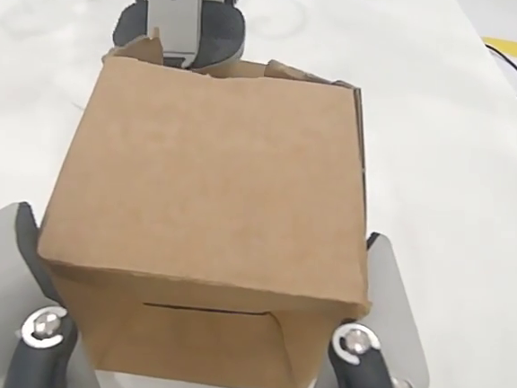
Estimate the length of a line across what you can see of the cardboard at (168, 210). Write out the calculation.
Actual span ≈ 7.9 cm
Opposite edges: (52, 194), (365, 238)
Span in the image = √((365 - 52)² + (238 - 194)²) = 316 px
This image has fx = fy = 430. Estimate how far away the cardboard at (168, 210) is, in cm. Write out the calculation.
Distance from the camera = focal length × actual span / span in the image = 430 × 7.9 / 316 = 10.8 cm
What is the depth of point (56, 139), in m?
0.22
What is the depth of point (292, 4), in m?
0.33
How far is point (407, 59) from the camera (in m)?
0.31
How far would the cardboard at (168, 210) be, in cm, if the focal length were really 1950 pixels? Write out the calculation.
Distance from the camera = focal length × actual span / span in the image = 1950 × 7.9 / 316 = 48.8 cm
